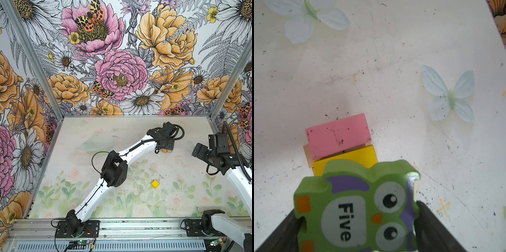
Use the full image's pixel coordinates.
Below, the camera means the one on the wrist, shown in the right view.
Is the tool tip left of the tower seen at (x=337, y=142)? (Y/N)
N.

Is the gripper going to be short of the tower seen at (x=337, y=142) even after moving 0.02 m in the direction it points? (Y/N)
Y.

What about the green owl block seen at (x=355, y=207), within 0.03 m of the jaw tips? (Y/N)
Y.

